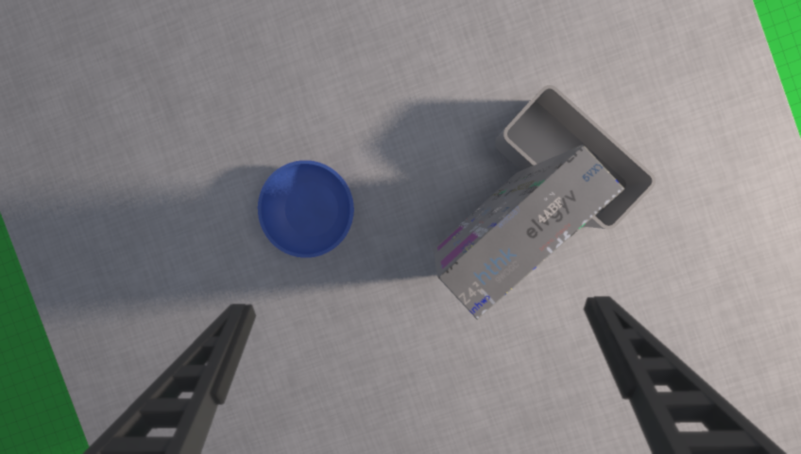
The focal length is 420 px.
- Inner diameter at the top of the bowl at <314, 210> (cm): 9.3
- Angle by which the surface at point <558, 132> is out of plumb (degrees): 90
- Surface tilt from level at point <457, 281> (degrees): 0
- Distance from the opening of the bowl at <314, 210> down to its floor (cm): 2.3
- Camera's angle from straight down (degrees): 4
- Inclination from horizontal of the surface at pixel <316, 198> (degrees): 0
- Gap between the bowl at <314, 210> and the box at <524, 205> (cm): 8.8
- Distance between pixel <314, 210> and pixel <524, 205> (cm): 26.4
